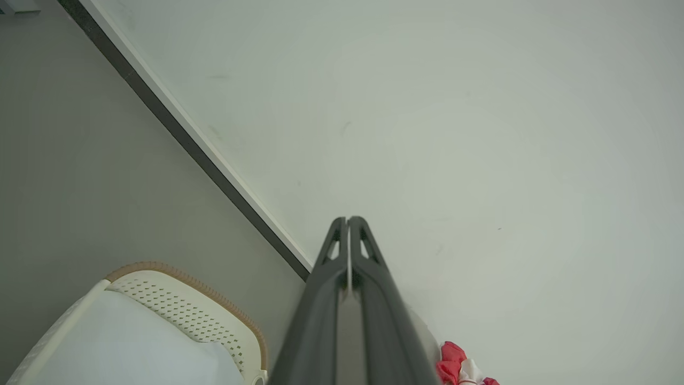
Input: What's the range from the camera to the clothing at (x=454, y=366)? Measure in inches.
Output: 23.3 in
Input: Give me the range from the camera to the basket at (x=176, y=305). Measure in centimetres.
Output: 41.7 cm
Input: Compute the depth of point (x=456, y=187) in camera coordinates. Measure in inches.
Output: 24.0 in
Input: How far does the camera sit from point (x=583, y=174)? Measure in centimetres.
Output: 55.2 cm
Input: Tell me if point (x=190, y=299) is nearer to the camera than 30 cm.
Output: Nope
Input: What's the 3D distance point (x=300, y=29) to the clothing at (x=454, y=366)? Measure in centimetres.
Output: 77.9 cm
